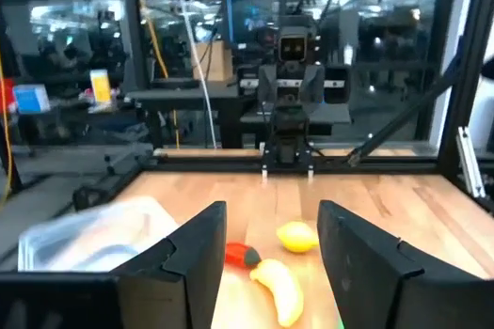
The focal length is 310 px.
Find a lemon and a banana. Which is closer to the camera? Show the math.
Lemon: pixel (298, 239), depth ≈ 43.8 cm
Banana: pixel (272, 273), depth ≈ 37.7 cm
Depths: 37.7 < 43.8
Answer: banana
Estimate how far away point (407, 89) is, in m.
3.089
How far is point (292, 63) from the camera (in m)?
0.507
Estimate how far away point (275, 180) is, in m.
0.698
